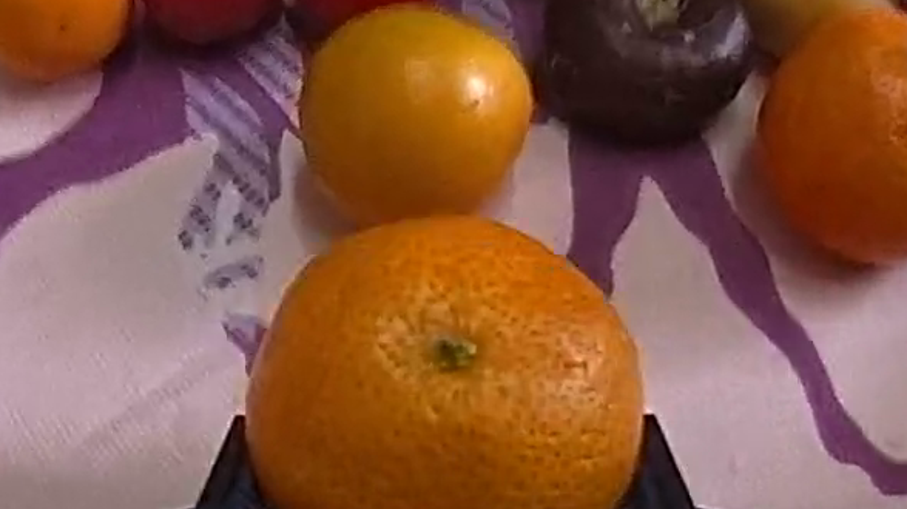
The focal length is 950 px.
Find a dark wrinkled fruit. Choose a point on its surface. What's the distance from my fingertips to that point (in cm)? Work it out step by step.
Where the fingertips would meet: pixel (440, 457), depth ≈ 13.1 cm
Dark wrinkled fruit: pixel (648, 45), depth ≈ 16.8 cm
Forward = object depth - fingertip depth = 16.8 - 13.1 = 3.7 cm
Right of the fingertips ≈ 3.8 cm
Down from the fingertips ≈ -6.5 cm
Total distance = √(forward² + right² + down²) = √(3.7² + 3.8² + (-6.5)²) = 8.4 cm
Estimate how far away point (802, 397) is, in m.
0.152
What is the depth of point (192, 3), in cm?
17.4
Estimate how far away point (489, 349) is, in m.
0.093
